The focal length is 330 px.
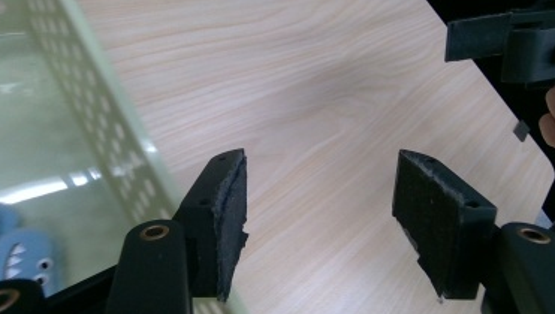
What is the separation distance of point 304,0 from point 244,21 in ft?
0.312

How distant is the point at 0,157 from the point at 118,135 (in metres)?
0.086

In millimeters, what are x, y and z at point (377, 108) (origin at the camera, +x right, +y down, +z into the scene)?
(109, -53, 348)

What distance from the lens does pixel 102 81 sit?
5.73 inches

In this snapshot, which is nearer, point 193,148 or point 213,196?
point 213,196

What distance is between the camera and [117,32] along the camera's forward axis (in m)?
0.250

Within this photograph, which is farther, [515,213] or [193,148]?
[515,213]

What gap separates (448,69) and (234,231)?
18.40 inches

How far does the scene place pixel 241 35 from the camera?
303 millimetres

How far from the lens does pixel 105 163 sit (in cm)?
19.3

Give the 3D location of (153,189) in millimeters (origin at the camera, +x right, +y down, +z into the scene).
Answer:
(-55, 14, 146)

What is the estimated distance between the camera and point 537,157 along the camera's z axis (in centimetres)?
46.6

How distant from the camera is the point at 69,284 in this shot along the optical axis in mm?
177

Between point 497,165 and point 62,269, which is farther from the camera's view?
point 497,165

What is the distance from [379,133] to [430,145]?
76 mm

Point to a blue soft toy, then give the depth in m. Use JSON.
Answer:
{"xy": [11, 247], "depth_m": 0.157}

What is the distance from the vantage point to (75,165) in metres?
0.201

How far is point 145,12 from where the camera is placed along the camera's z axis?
268mm
